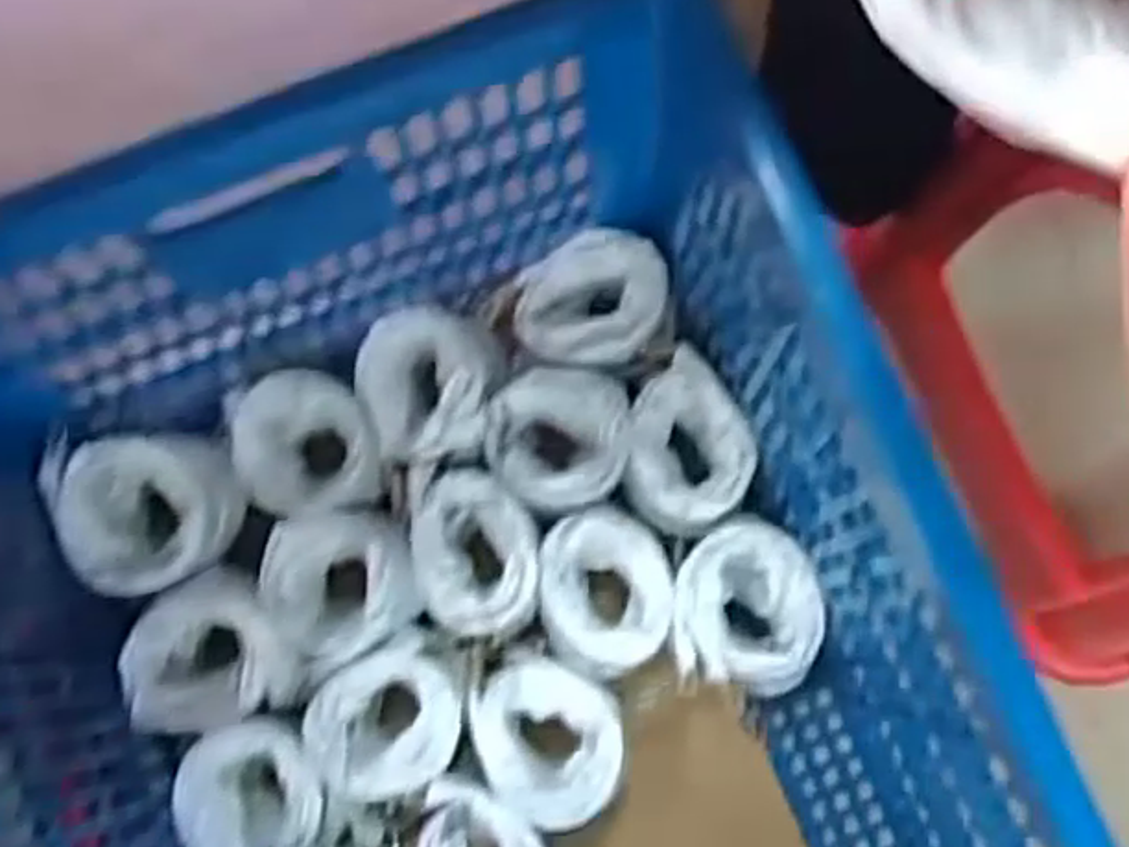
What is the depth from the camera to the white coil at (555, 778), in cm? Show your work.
Edge pixels: (545, 657), (545, 832)
Real span across the view ≈ 11.4 cm
Apparent span = 832 − 657 = 175 px
Focal length ≈ 1190 px
Depth = focal length × real span ÷ apparent span = 1190 × 11.4 ÷ 175 = 77.5 cm
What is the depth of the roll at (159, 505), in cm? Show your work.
Edge pixels: (49, 509), (247, 509)
Real span across the view ≈ 13.6 cm
Apparent span = 247 − 49 = 198 px
Depth = focal length × real span ÷ apparent span = 1190 × 13.6 ÷ 198 = 81.7 cm
